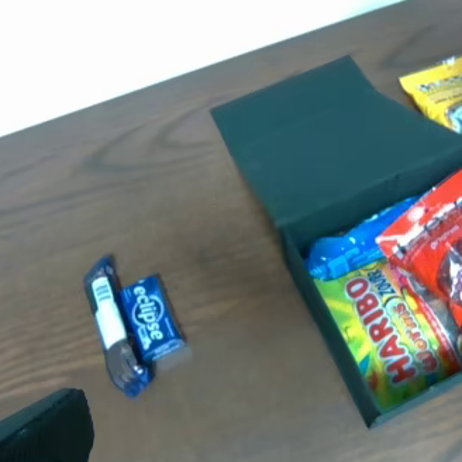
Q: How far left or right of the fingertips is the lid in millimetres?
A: 30 mm to the right
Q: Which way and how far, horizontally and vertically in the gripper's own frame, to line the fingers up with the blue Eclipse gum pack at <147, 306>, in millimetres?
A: 145 mm to the left / 170 mm down
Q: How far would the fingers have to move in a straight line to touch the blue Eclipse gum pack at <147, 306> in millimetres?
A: about 378 mm
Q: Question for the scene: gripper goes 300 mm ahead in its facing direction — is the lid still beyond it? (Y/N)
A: Y
